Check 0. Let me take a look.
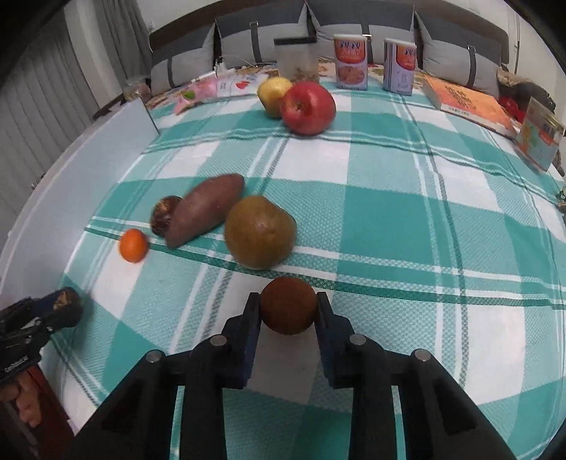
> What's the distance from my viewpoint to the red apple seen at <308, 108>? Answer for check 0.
209mm
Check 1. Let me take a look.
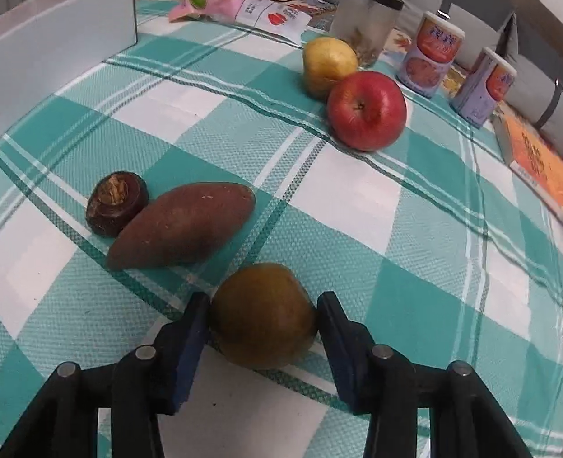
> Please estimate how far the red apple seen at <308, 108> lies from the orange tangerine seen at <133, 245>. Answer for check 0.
229mm
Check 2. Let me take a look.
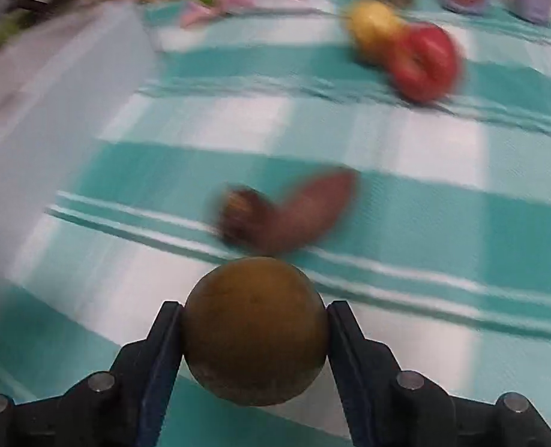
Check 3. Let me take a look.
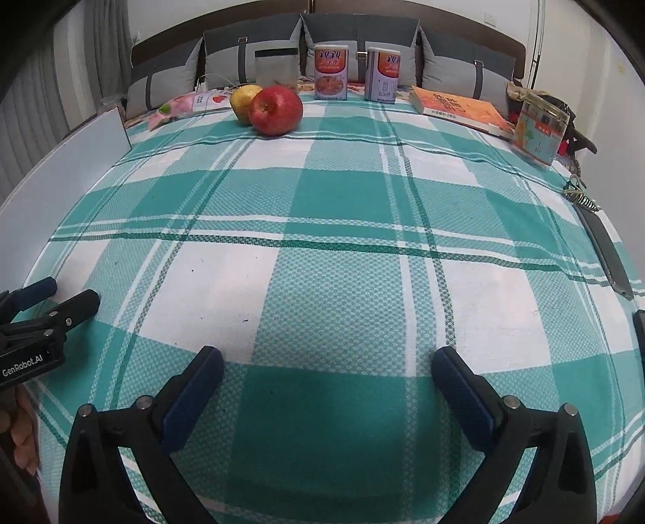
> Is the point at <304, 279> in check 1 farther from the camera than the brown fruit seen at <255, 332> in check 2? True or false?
True
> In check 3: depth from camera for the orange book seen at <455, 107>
355mm
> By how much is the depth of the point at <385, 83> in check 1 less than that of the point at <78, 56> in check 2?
119mm
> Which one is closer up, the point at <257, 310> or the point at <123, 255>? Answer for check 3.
The point at <257, 310>
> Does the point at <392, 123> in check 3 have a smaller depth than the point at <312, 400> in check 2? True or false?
False
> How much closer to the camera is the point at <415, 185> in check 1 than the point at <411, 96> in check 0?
87mm
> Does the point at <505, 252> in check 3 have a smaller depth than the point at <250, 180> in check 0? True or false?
True
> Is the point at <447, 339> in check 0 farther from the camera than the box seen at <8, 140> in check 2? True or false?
False
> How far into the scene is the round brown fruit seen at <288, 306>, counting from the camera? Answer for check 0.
109mm
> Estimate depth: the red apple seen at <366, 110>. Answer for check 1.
193mm
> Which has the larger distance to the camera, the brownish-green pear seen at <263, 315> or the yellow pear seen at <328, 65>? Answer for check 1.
The yellow pear
